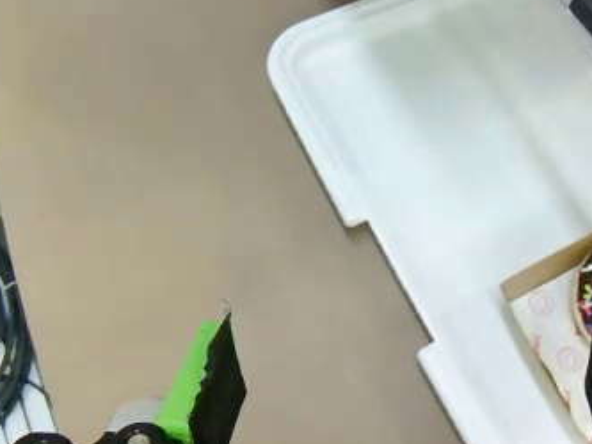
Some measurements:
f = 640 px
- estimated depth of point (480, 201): 46.1 cm
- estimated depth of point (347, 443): 41.4 cm
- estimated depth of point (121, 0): 58.1 cm
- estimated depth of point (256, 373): 43.8 cm
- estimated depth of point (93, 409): 44.1 cm
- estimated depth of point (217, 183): 49.6 cm
